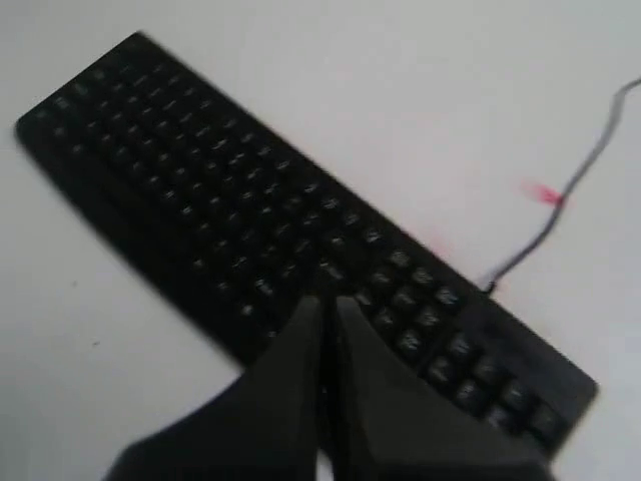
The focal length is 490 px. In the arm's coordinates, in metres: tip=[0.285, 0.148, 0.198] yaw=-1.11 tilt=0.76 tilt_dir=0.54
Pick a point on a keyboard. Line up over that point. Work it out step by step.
Keyboard: pixel (232, 222)
Where the gripper would land: (337, 403)
Gap right in the picture ≈ -0.073 m
Gap up in the picture ≈ 0.118 m
Picture right, in the arm's axes = (cos(yaw), sin(yaw)) = (cos(-1.11), sin(-1.11)) = (0.445, -0.896)
Picture up, in the arm's axes = (-sin(yaw), cos(yaw)) = (0.896, 0.445)
Move = gap right × picture right + gap up × picture up = -0.073 × (0.445, -0.896) + 0.118 × (0.896, 0.445) = (0.073, 0.118) m
Goal = tip + move = (0.285, 0.148) + (0.073, 0.118) = (0.358, 0.266) m
Length of the move = √(0.073² + 0.118²) = 0.139 m
Lined up before moving (within 0.02 m)? 0.139 ≥ 0.02, so no
